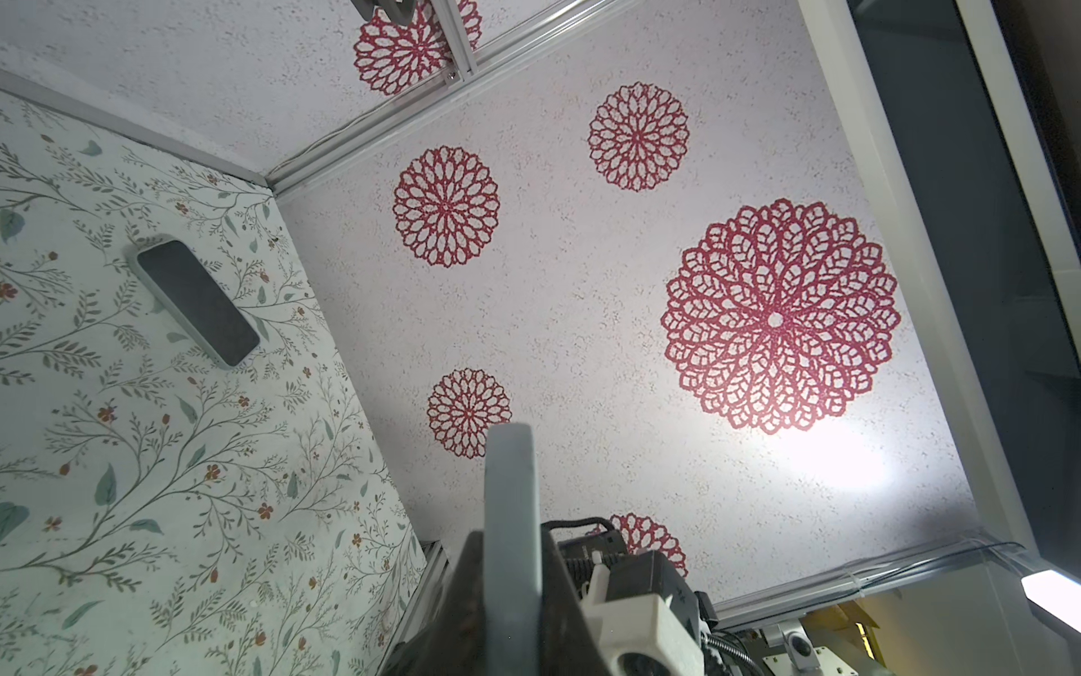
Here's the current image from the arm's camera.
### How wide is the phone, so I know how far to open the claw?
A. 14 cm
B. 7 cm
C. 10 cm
B

